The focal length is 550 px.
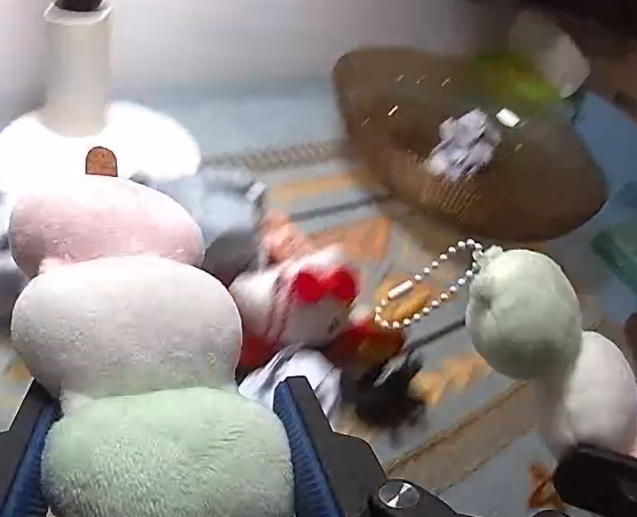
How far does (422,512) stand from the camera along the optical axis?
3.19 inches

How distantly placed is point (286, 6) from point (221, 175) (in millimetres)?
294

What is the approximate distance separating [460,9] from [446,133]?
23.8 cm

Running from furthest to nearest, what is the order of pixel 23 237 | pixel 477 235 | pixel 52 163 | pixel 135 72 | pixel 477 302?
pixel 135 72 > pixel 477 235 > pixel 52 163 > pixel 477 302 > pixel 23 237

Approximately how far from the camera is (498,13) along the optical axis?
67.9 centimetres

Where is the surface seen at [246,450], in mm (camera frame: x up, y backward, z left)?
(-33, -91, 11)

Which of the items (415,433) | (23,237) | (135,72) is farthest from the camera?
(135,72)

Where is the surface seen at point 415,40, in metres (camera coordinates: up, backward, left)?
(0.258, -0.624, -0.130)

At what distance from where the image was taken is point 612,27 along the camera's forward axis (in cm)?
66.4

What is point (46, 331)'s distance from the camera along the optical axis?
3.90 inches

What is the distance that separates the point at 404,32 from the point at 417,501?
0.61m

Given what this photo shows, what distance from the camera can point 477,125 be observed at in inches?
20.35

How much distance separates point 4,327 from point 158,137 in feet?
0.67

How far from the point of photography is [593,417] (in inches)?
5.29

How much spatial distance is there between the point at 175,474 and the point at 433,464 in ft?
0.77

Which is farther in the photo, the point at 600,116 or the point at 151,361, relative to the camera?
the point at 600,116

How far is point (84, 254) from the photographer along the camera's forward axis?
0.12 meters

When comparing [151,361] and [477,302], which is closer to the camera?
[151,361]

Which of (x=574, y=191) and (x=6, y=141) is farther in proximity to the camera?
(x=574, y=191)

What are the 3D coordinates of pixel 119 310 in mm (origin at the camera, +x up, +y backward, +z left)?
(-11, -104, 39)

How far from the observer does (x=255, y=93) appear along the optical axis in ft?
1.76

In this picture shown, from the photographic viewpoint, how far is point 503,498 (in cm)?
28.1

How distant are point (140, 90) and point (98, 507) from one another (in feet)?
1.47
